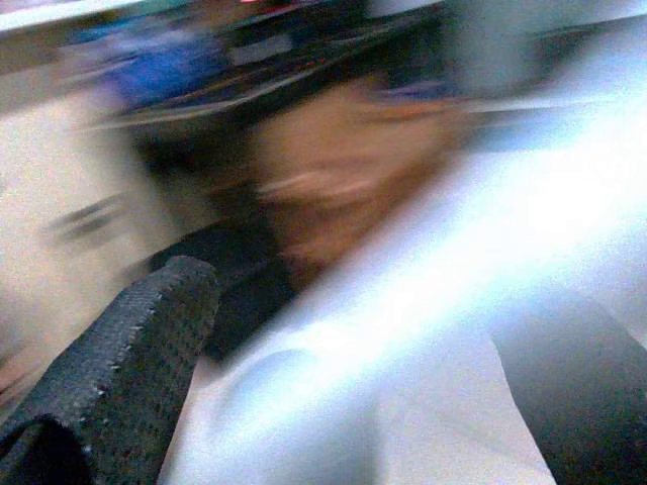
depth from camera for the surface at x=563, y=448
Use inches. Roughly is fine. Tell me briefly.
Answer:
It's roughly 3 inches from the lens.
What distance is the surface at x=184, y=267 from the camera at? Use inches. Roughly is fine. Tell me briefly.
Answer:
Looks like 4 inches.
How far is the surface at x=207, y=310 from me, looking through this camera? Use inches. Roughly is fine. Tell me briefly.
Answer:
Somewhere near 4 inches.
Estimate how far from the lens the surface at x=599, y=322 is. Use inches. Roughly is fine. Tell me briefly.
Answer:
Close to 3 inches.
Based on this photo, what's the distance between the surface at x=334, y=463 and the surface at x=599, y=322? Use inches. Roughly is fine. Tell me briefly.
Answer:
That's roughly 33 inches.
